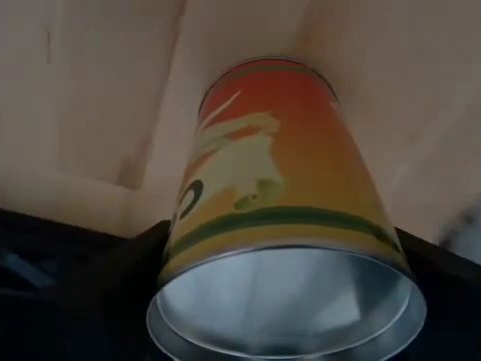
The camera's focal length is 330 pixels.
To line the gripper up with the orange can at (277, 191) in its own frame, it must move 2.8 cm up.
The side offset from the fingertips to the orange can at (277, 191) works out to 0.4 cm left.
